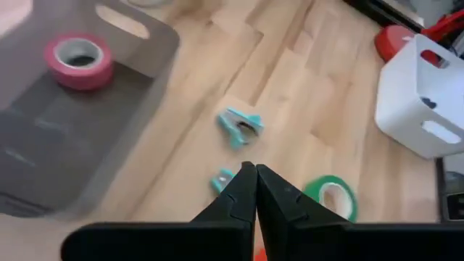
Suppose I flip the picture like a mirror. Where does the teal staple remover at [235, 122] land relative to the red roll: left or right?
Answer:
Left.
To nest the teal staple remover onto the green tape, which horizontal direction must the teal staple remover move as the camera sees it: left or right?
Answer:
Right.
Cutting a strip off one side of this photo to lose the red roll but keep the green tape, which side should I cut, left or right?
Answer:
Left.
